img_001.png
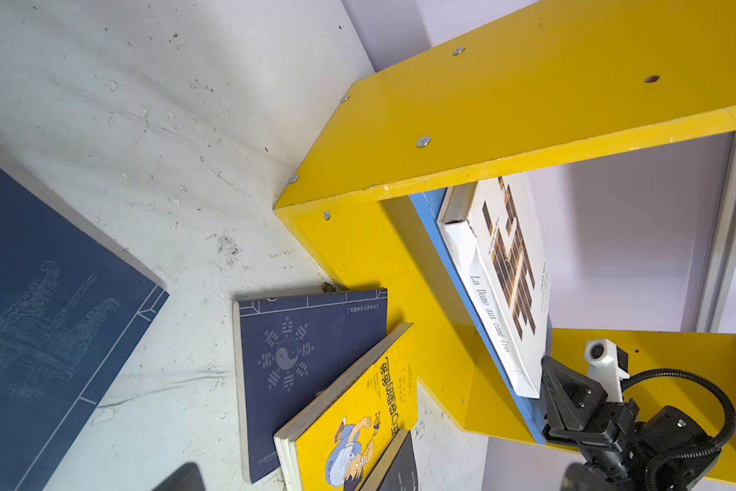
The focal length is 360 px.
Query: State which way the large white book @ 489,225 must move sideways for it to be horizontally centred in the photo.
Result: Left.
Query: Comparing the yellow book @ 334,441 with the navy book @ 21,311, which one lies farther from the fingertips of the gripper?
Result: The yellow book.
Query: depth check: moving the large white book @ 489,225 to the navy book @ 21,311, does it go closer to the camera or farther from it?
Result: Closer.
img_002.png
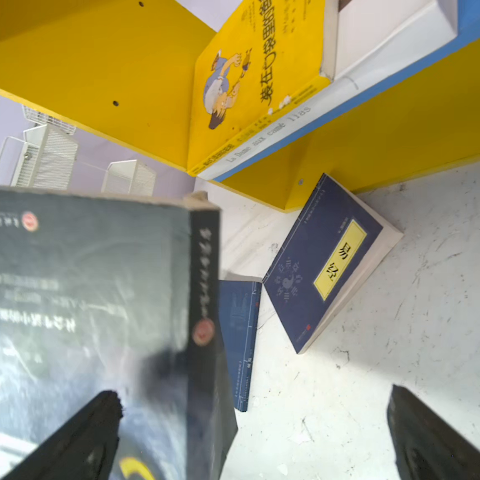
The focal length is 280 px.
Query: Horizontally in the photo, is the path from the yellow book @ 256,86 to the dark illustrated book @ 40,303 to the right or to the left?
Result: Left.
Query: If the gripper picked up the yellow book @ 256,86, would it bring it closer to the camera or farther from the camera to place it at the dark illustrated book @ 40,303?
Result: Closer.
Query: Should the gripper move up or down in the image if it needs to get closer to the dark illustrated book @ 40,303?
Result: Up.
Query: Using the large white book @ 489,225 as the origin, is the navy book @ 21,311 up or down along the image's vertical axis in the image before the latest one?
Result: Down.
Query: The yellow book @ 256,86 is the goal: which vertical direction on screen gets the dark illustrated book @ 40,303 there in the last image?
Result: Up.
